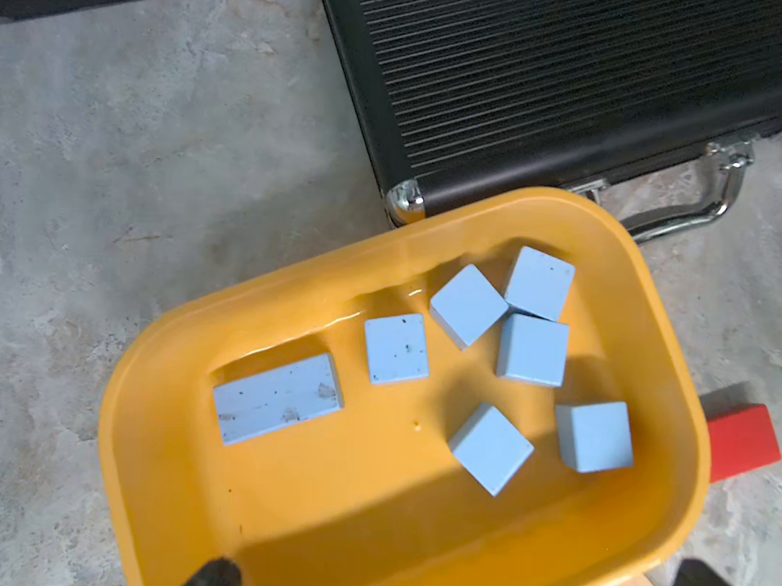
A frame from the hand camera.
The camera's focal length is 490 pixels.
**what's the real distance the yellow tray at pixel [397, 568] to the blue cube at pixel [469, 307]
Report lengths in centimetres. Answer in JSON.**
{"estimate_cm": 13.4}

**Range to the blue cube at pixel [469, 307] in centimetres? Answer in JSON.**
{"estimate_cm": 24.9}

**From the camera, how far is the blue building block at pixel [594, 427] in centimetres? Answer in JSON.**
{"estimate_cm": 24.5}

